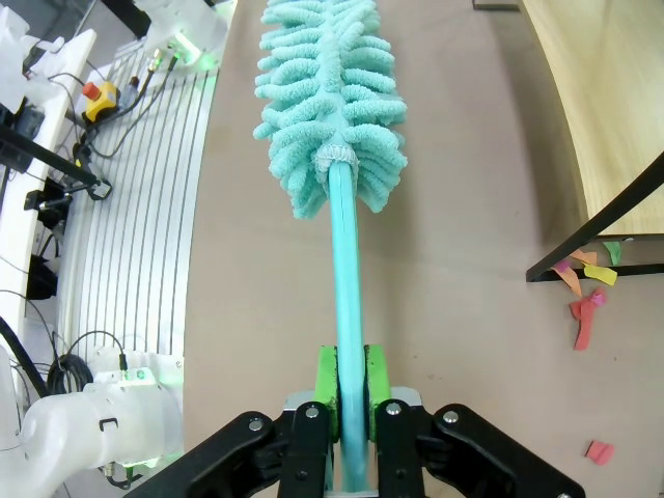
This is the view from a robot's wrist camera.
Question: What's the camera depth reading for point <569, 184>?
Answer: 36.1cm

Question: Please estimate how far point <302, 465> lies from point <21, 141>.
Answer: 62.9cm

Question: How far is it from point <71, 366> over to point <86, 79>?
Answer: 85.2cm

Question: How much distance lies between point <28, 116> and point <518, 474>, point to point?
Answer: 112.4cm

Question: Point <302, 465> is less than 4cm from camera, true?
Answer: no

